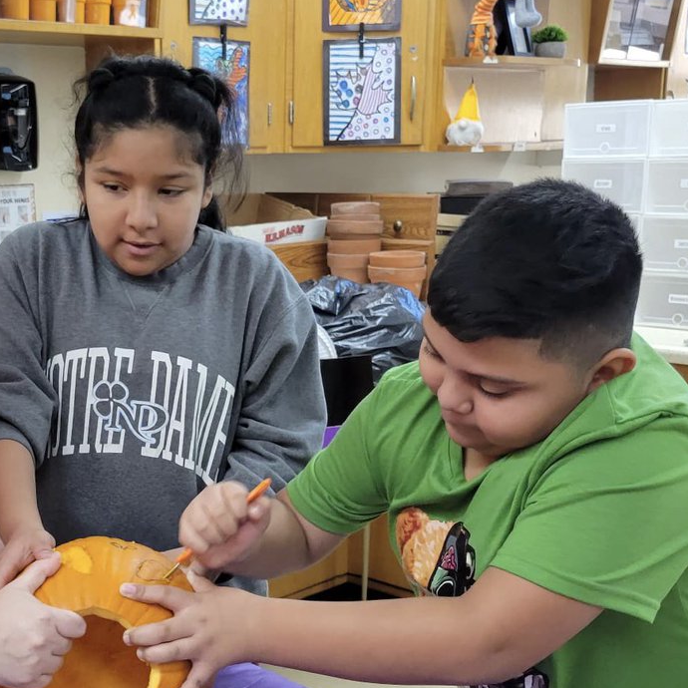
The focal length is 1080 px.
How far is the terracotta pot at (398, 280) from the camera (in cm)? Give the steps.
Endpoints: (369, 279), (426, 280)
Actual size ≈ 19.3 cm
Size in the image = √((426 − 369)² + (280 − 279)²) = 57 px
Distance from the camera = focal length × actual size / size in the image = 1080 × 19.3 / 57 = 365.7 cm
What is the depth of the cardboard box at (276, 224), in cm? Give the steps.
Endpoints: (235, 210), (323, 239)
Actual size ≈ 31.4 cm
Size in the image = √((323 − 235)² + (239 − 210)²) = 93 px
Distance from the camera = focal length × actual size / size in the image = 1080 × 31.4 / 93 = 364.6 cm
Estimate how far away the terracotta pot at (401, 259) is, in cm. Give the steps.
Endpoints: (368, 259), (426, 259)
Actual size ≈ 19.6 cm
Size in the image = 426 − 368 = 58 px
Distance from the camera = focal length × actual size / size in the image = 1080 × 19.6 / 58 = 365.0 cm
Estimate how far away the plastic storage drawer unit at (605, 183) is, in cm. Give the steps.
Endpoints: (562, 175), (643, 175)
Actual size ≈ 26.5 cm
Size in the image = 643 − 562 = 81 px
Distance from the camera = focal length × actual size / size in the image = 1080 × 26.5 / 81 = 353.3 cm
